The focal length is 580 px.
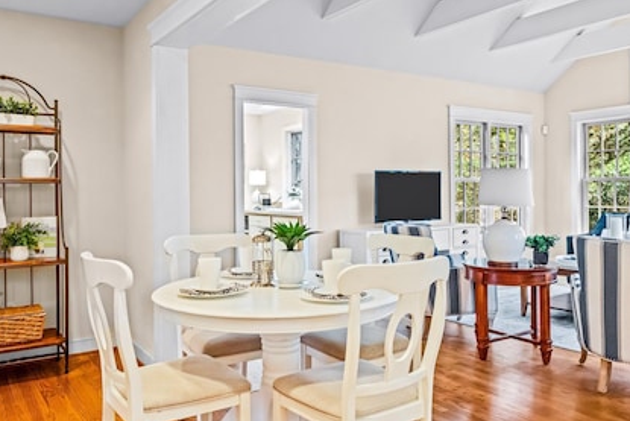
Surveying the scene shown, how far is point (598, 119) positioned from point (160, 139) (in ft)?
18.9

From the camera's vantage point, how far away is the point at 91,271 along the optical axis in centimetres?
215

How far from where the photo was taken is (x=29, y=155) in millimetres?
3888

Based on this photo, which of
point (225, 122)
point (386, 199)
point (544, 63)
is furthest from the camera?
point (544, 63)

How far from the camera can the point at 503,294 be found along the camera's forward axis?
6231mm

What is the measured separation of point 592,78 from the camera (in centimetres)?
722

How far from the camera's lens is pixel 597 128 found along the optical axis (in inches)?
288

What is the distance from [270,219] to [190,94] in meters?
2.91

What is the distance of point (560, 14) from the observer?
5.61 metres

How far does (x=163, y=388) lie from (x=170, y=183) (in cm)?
181

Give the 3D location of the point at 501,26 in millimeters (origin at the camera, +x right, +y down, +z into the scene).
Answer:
(1985, -1953, 6065)

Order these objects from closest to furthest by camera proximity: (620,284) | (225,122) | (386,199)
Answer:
(620,284) < (225,122) < (386,199)

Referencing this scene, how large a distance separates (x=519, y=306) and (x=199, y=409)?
13.8ft

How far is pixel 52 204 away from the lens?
4.23 metres

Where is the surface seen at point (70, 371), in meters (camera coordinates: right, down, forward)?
(-1.64, 1.08, 3.93)

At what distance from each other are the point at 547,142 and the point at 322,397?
662cm

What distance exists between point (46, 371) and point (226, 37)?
2.86m

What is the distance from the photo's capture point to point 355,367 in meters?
1.92

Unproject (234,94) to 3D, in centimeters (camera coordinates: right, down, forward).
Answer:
(-68, -98, 488)

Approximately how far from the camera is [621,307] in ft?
10.5

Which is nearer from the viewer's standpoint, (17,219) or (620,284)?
(620,284)

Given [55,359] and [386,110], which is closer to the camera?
[55,359]
